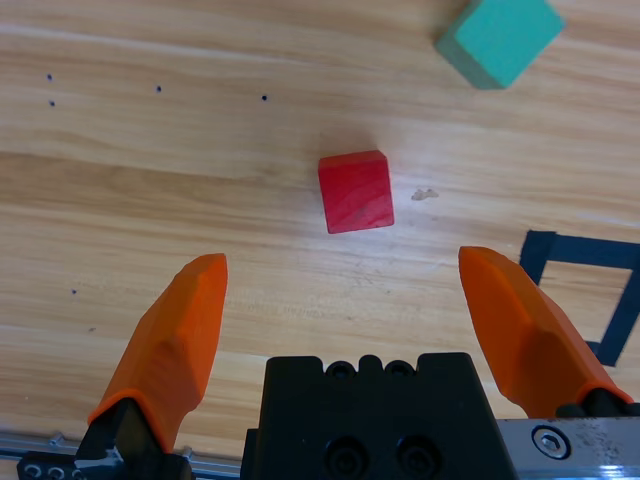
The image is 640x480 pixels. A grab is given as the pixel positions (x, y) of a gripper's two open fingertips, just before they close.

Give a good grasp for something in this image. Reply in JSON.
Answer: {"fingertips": [[306, 194], [402, 179]]}

